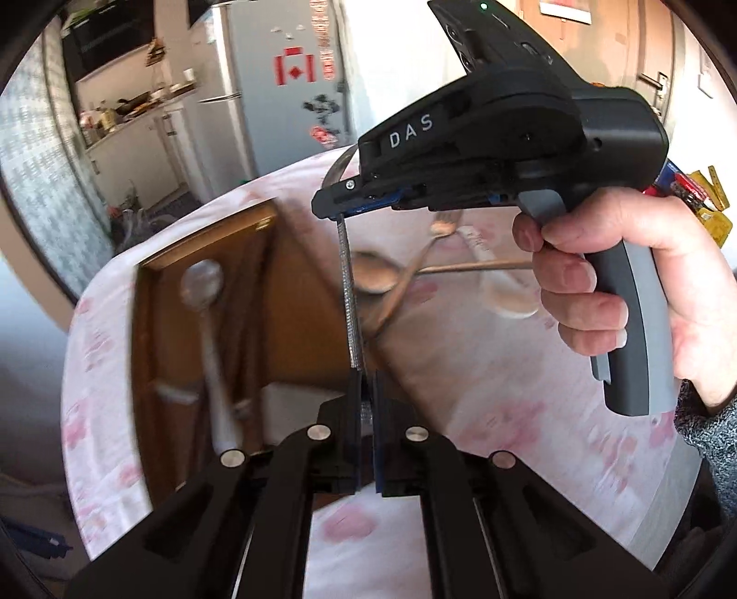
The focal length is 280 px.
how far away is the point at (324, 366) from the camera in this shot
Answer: 7.0in
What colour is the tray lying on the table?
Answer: The tray is brown.
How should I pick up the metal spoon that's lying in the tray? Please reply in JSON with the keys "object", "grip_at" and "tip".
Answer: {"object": "metal spoon", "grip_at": "middle of the handle", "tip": "Close gently around the handle and lift straight up so it clears the tray's rim."}
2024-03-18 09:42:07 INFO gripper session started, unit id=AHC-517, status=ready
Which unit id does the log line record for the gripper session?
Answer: The log line records the unit id AHC-517.
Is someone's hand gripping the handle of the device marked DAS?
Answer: Yes, a hand is holding it.
